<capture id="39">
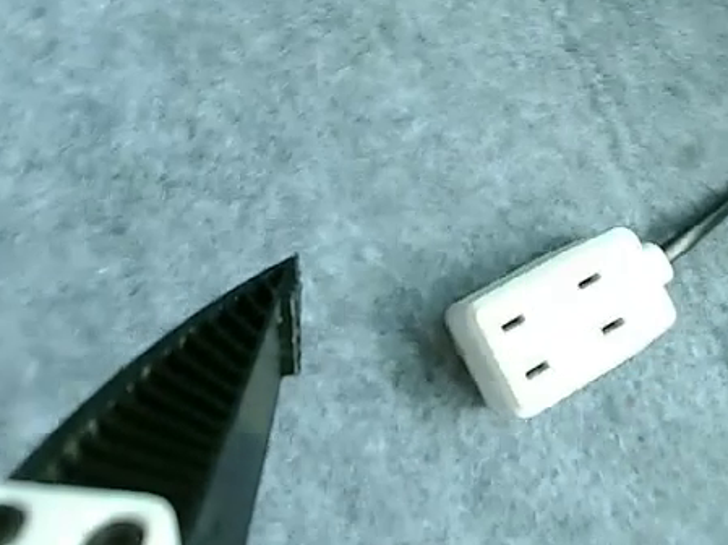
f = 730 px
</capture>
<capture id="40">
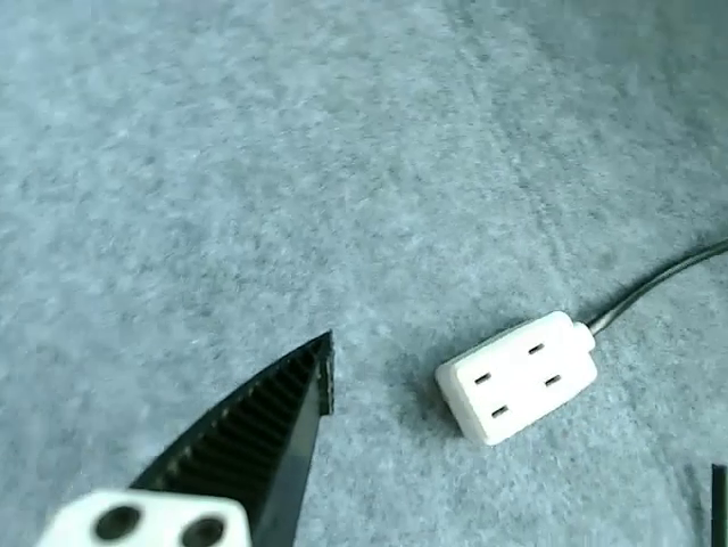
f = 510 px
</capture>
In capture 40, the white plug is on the right.
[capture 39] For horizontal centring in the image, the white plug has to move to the left.
